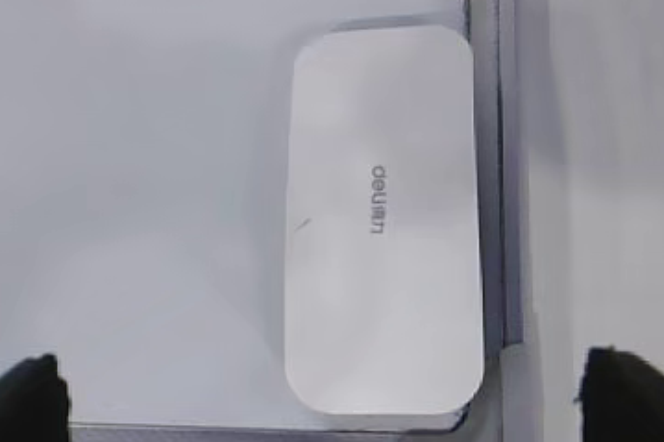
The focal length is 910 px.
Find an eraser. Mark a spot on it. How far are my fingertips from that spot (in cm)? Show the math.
Where the fingertips would meet: at (319, 410), depth ≈ 12.1 cm
Eraser: at (387, 219), depth ≈ 31.6 cm
Forward = object depth − fingertip depth = 31.6 − 12.1 = 19.5 cm
Right of the fingertips ≈ 2.2 cm
Down from the fingertips ≈ -2.6 cm
Total distance = √(forward² + right² + down²) = √(19.5² + 2.2² + (-2.6)²) = 19.8 cm
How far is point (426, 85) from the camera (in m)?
0.33
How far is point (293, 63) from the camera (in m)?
0.34
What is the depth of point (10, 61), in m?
0.36
